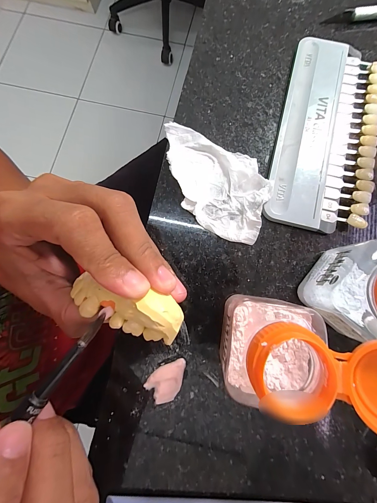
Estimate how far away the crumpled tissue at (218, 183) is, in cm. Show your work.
Opposite edges: (165, 124), (253, 244)
Real size ≈ 10.0 cm
Apparent size = √((253 − 165)² + (244 − 124)²) = 149 px
Focal length ≈ 230 px
Distance from the camera = focal length × real size ÷ apparent size = 230 × 10.0 ÷ 149 = 15.4 cm
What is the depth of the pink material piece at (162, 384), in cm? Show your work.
Opposite edges: (145, 389), (185, 361)
Real size ≈ 2.9 cm
Apparent size = √((185 − 145)² + (389 − 361)²) = 49 px
Distance from the camera = focal length × real size ÷ apparent size = 230 × 2.9 ÷ 49 = 13.6 cm
